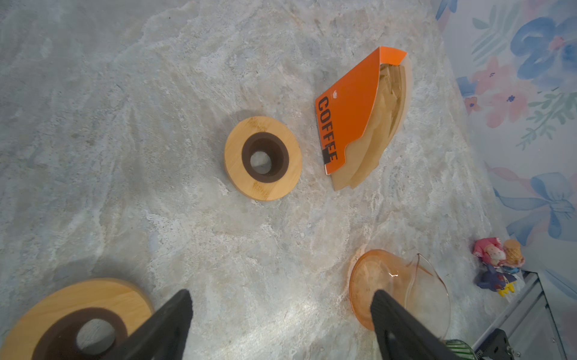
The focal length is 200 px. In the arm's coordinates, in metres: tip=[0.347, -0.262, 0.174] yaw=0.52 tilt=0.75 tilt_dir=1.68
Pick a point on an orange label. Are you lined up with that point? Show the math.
Orange label: at (343, 106)
Spot straight below the gripper: (234, 258)
Error right in the image ≈ 0.123 m
Error up in the image ≈ 0.179 m
Image right, in the arm's axes = (cos(yaw), sin(yaw)) = (cos(0.52), sin(0.52)) = (0.868, 0.497)
Image up, in the arm's axes = (-sin(yaw), cos(yaw)) = (-0.497, 0.868)
Move = error right · image right + error up · image up = 0.123 · (0.868, 0.497) + 0.179 · (-0.497, 0.868) = (0.018, 0.217) m
New position = tip + move = (0.347, -0.262) + (0.018, 0.217) = (0.365, -0.045) m
Distance to move = √(0.018² + 0.217²) = 0.218 m
Lined up (within 0.02 m)? 0.218 ≥ 0.02, so no
